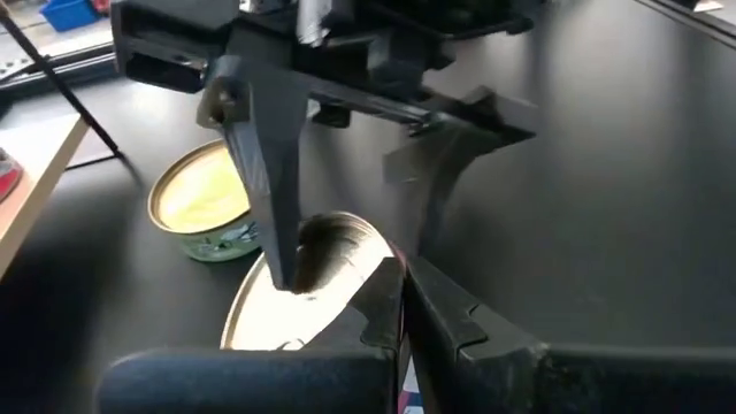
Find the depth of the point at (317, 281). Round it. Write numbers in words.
five inches
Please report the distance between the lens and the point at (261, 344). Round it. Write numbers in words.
five inches
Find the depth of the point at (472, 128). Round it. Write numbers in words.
six inches
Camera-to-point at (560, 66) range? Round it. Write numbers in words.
twelve inches
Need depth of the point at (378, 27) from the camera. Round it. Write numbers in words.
five inches
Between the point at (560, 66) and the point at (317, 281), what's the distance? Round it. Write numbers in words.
eleven inches
